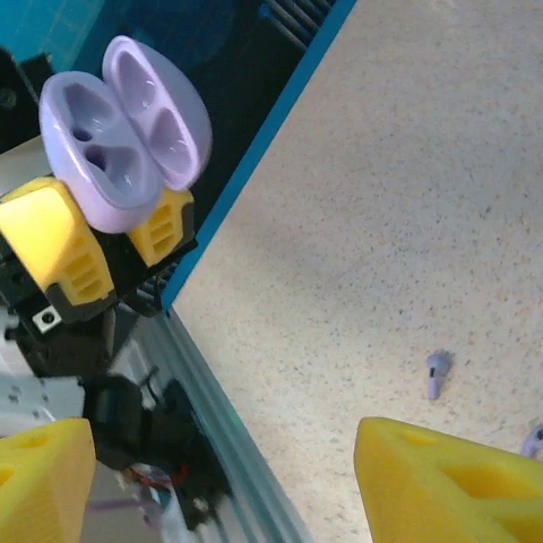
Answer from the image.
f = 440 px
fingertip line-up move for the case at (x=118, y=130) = 0.031 meters left / 0.053 meters up
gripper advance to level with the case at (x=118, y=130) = 0.068 meters
